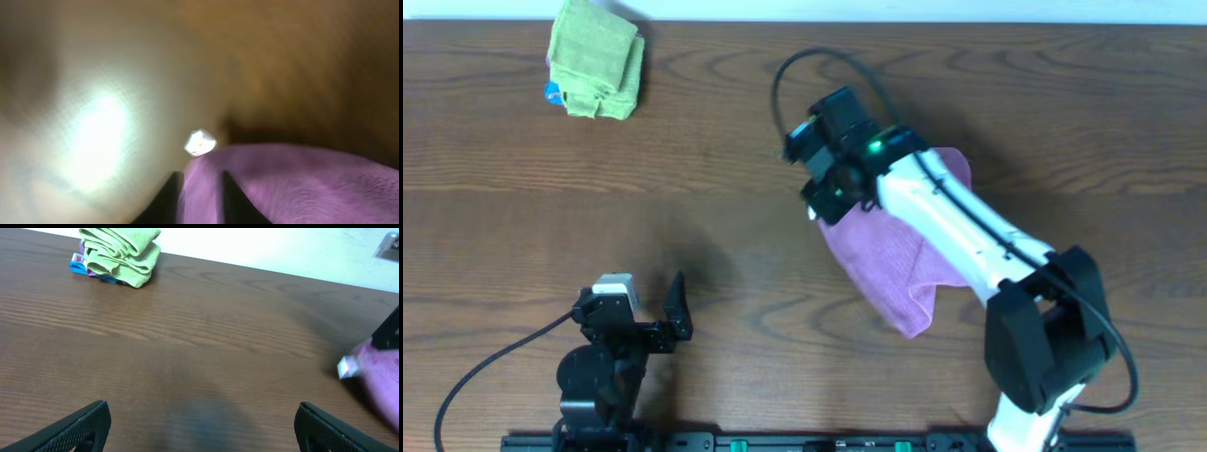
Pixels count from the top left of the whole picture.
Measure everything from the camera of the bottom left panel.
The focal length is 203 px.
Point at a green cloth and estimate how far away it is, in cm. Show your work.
Pixel: (121, 256)
Endpoints: (85, 257), (156, 257)
Size in the image = 156 - 85 = 71 px
Physical size ≈ 13.7 cm
Distance = focal length × physical size / size in the image = 203 × 13.7 / 71 = 39.2 cm
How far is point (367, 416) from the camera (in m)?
0.284
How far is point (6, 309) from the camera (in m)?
0.309
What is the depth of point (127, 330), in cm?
32.3
